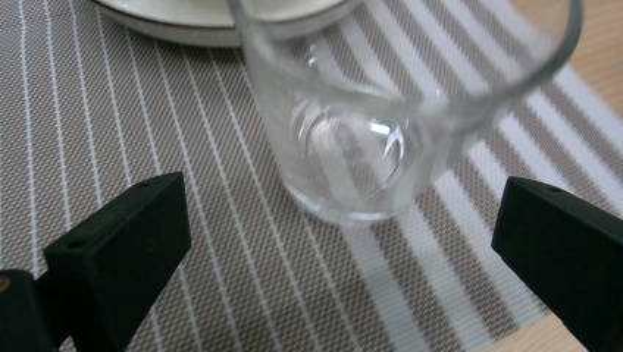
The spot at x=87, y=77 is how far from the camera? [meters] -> 0.161 meters.
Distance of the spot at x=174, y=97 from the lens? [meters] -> 0.156 meters.
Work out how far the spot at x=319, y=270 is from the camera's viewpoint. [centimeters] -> 12.3 centimeters.
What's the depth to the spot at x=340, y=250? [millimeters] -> 127 millimeters.
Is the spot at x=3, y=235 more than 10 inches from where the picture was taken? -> No.
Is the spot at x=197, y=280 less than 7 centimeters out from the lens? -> No.
